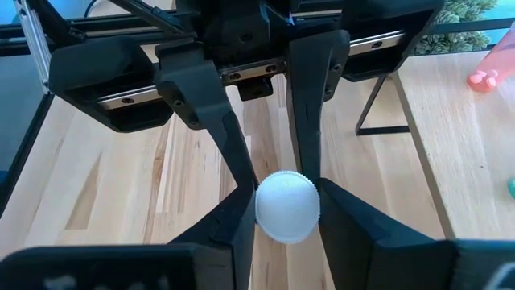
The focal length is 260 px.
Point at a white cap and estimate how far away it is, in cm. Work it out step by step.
Position in the image: (286, 193)
Opposite edges: (288, 171), (288, 243)
Apparent size = 243 - 171 = 72 px
True size ≈ 2.7 cm
Depth = focal length × true size / apparent size = 260 × 2.7 / 72 = 9.8 cm
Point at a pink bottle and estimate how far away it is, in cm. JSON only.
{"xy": [496, 68], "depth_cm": 21.6}
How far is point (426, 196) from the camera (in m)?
0.340
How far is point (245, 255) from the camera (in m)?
0.077
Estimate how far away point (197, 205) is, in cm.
35.7
